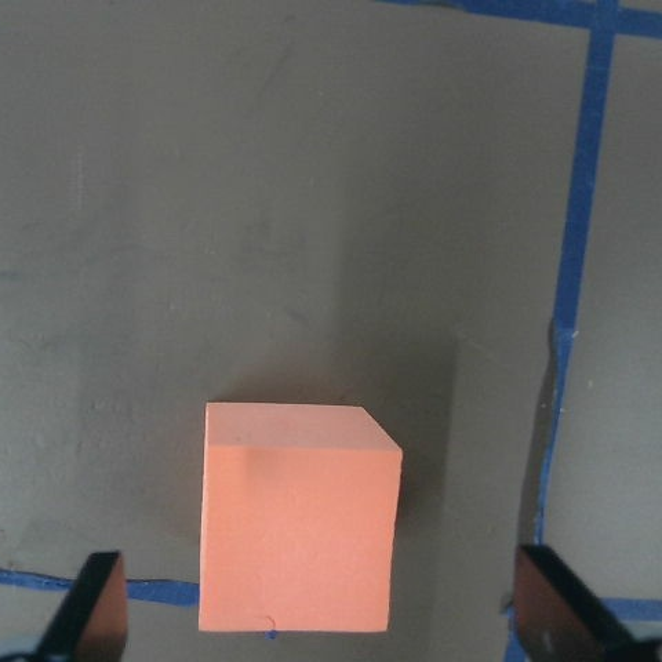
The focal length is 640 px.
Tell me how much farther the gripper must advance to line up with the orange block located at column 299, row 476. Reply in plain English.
In the gripper's forward direction, the gap from the tips to the orange block located at column 299, row 476 measures 0.035 m.
